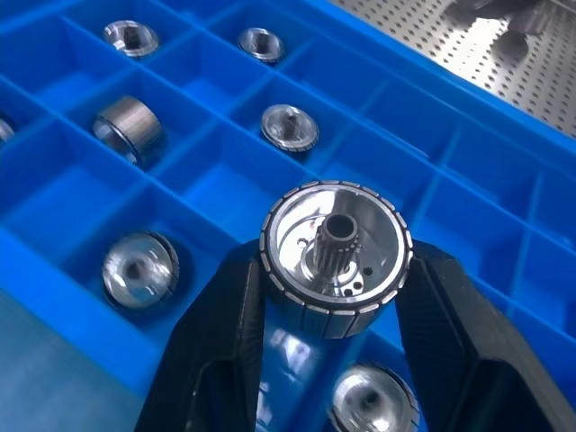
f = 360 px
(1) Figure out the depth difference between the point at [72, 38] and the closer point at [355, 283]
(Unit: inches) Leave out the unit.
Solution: 4.2
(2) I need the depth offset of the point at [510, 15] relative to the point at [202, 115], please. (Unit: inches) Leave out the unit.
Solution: 9.3
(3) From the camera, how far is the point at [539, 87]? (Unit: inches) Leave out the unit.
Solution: 14.5
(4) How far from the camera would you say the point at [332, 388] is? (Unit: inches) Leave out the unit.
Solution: 4.9
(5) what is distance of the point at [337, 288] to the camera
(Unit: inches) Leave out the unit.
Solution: 3.4
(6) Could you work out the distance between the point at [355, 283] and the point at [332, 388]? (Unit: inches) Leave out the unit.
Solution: 2.3
